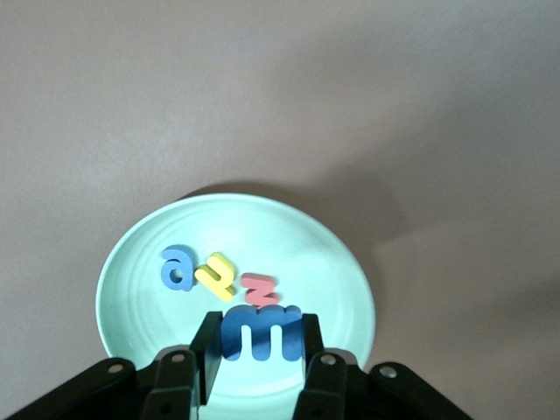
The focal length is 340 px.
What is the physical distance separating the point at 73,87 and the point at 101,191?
7.1 cm

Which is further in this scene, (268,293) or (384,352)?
(384,352)

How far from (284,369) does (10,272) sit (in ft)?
0.75

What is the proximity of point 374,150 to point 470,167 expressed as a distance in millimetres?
67

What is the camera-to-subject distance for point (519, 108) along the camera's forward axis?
8.53 inches

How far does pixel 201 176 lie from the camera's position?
23.6cm

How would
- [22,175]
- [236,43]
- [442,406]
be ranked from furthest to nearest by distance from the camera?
[22,175]
[236,43]
[442,406]

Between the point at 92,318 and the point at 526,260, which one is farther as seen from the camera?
the point at 92,318

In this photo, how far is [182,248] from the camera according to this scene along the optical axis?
0.24 metres

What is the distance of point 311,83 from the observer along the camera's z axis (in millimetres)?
216

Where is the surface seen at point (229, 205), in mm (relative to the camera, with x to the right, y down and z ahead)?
(-35, -6, 226)

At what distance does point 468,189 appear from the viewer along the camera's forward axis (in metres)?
0.23

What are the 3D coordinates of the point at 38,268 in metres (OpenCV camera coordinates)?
(-0.191, 0.043, 0.262)

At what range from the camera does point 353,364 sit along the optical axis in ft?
0.42

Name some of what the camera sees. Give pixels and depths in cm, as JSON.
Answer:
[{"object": "green plate", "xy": [336, 262], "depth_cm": 23.6}, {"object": "blue rounded g-like letter", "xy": [178, 266], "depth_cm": 24.5}]

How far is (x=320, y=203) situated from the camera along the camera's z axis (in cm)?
23.9

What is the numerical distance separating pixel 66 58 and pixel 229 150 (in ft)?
0.39

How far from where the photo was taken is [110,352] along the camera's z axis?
0.25 meters
